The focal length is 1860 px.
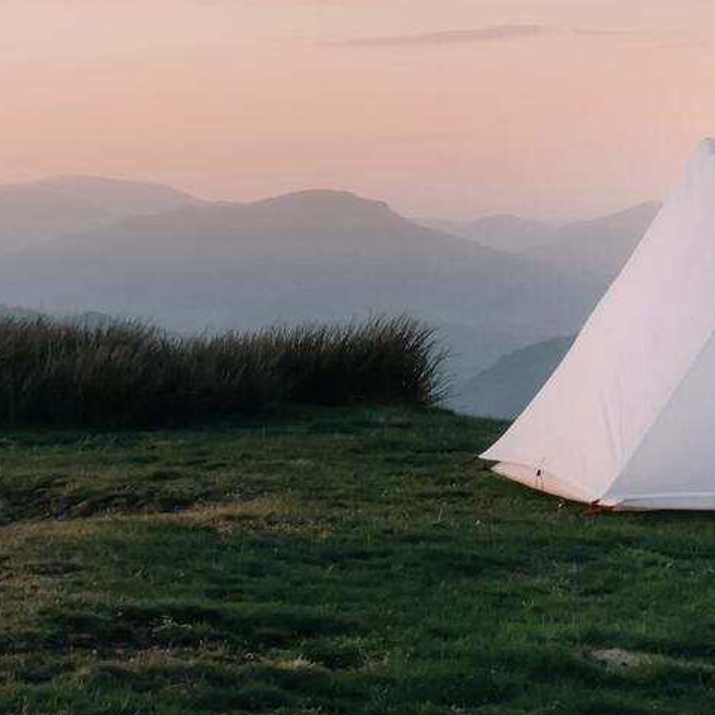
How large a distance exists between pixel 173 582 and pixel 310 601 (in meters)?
0.79

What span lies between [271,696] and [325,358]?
10.7 m

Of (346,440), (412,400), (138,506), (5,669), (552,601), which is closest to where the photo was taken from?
(5,669)

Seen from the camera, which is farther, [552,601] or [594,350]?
[594,350]

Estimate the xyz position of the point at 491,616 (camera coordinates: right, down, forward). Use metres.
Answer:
(0.70, 1.33, 9.69)

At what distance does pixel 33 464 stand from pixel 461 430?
13.2 ft

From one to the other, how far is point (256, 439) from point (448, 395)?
141 inches

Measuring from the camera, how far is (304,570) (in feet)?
34.8

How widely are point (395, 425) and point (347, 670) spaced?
27.8ft

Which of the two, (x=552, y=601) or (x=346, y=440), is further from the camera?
(x=346, y=440)

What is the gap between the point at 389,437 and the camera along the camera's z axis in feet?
53.1

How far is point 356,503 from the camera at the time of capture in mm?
12930

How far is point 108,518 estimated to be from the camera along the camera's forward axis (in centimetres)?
1213

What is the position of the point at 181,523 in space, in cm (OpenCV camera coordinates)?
(-110, 103, 1176)

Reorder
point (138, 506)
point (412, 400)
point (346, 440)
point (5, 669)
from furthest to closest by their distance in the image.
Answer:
point (412, 400) → point (346, 440) → point (138, 506) → point (5, 669)

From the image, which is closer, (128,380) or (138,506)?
(138,506)

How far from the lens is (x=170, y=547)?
432 inches

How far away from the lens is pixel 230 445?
15.9 m

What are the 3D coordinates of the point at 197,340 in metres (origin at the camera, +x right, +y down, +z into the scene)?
(-1.63, -0.18, 19.09)

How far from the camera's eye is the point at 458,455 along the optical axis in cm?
1538

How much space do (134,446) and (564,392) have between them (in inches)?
153

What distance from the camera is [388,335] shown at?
19.2 m

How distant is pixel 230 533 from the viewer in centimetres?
1146
